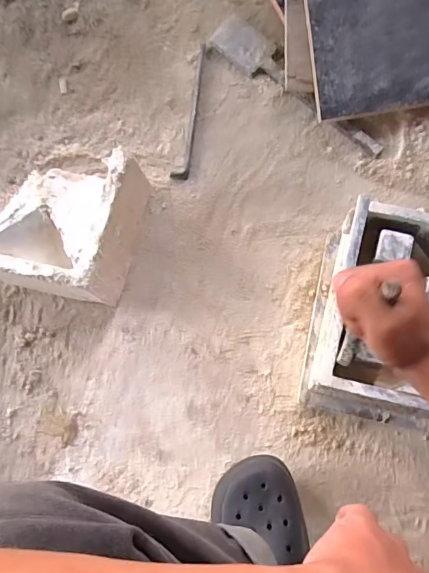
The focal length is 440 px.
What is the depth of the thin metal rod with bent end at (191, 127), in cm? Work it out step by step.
Edges: (207, 46), (175, 181)
Actual span: about 21.5 cm
Apparent span = sqrt((207 - 175)^2 + (181 - 46)^2) = 139 px
Distance from the camera = focal length * actual span / apparent span = 440 * 21.5 / 139 = 68.1 cm
